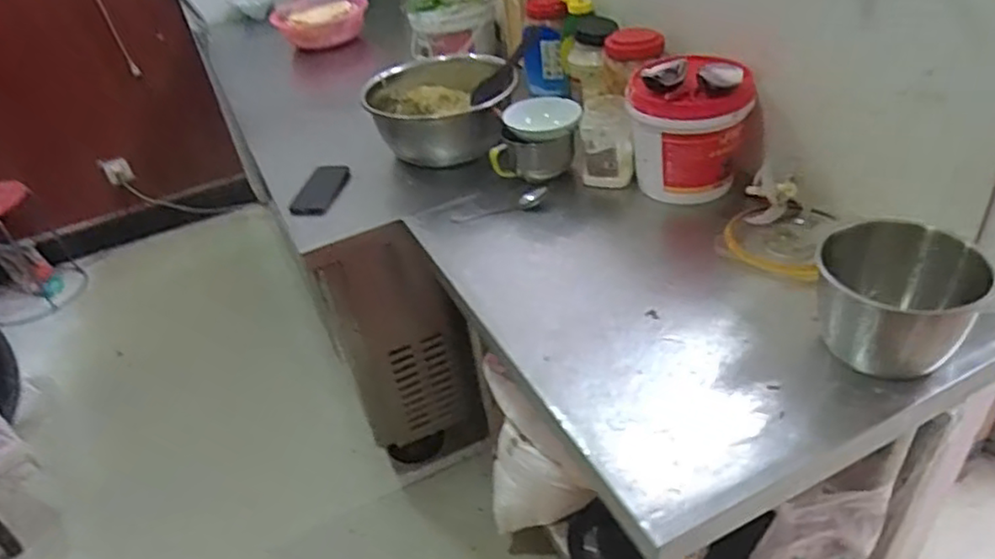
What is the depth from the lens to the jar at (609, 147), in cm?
126.3
